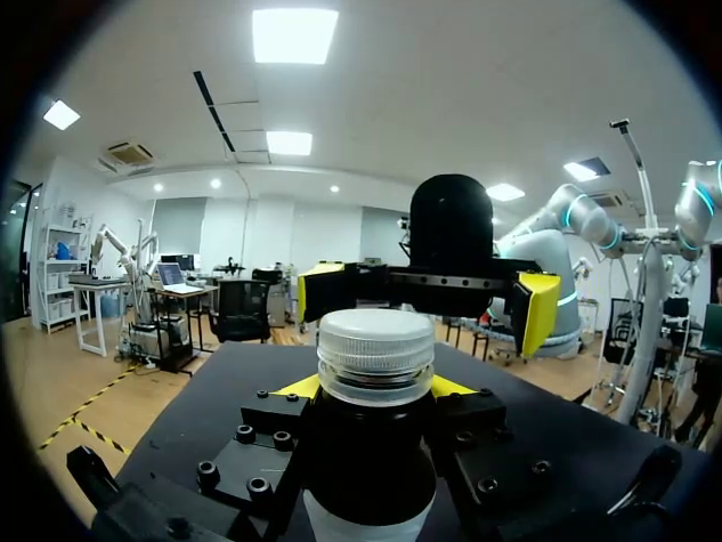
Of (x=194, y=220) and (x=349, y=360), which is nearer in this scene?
(x=349, y=360)

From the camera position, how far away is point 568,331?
8.93 inches

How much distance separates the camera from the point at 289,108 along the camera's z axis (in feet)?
5.45

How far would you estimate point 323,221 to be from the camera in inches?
153.26

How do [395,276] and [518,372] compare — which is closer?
[395,276]

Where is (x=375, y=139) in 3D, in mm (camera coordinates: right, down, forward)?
(140, -1329, 2188)

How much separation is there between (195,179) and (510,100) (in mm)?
3759

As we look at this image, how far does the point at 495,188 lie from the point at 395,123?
6.143 feet

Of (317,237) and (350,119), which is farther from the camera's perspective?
(317,237)

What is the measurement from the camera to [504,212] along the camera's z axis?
3.68 metres

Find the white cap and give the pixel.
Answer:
(376, 352)

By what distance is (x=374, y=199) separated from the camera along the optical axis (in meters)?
3.69

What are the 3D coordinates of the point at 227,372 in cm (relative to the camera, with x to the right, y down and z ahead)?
(-27.5, 20.4, 40.9)

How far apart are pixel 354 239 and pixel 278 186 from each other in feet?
5.01

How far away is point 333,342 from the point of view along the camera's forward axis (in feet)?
0.24

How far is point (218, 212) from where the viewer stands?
336.8cm

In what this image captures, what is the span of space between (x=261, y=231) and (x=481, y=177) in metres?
3.32

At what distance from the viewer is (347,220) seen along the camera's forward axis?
4.01 m
